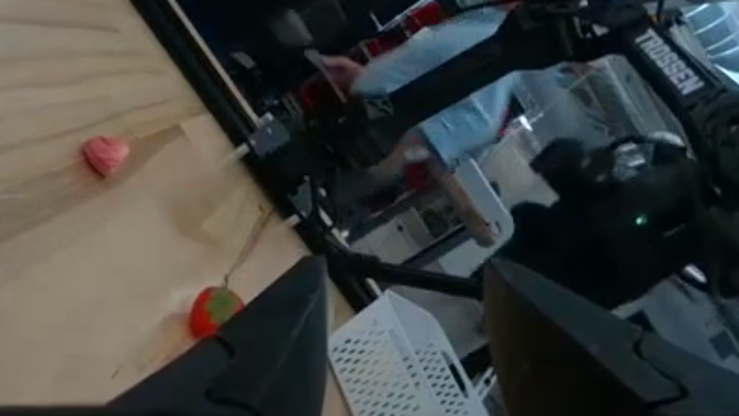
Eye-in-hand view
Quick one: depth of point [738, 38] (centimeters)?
362.1 cm
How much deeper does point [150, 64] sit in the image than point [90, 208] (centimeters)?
25.4 cm
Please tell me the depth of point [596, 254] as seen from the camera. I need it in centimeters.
46.8 cm
